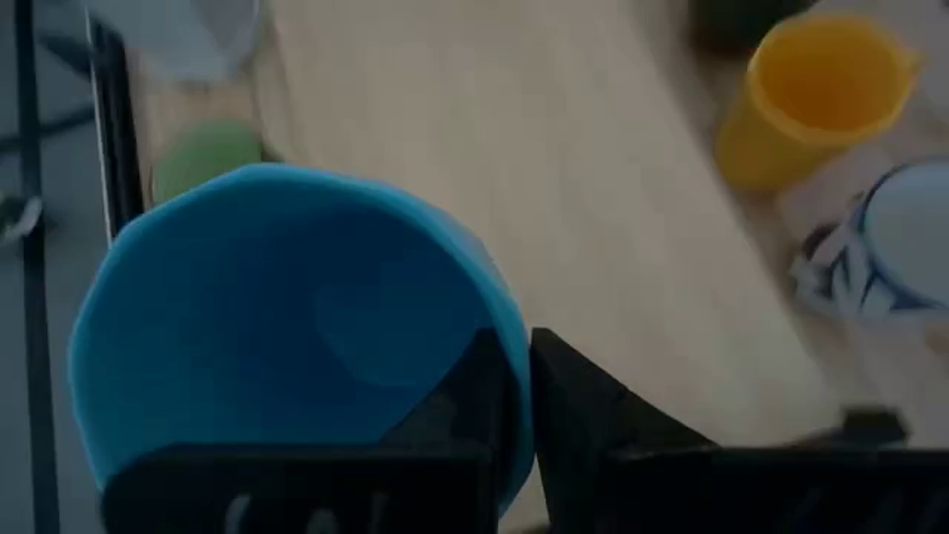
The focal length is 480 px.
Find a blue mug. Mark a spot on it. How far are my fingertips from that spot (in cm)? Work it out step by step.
Where the fingertips would meet: at (522, 355), depth ≈ 11.0 cm
Blue mug: at (294, 295), depth ≈ 14.8 cm
Ahead = object depth − fingertip depth = 14.8 − 11.0 = 3.8 cm
Right of the fingertips ≈ -6.7 cm
Down from the fingertips ≈ -1.1 cm
Distance = √(ahead² + right² + down²) = √(3.8² + (-6.7)² + (-1.1)²) = 7.8 cm
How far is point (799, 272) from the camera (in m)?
0.342
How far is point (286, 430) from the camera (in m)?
0.133
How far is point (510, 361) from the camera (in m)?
0.087
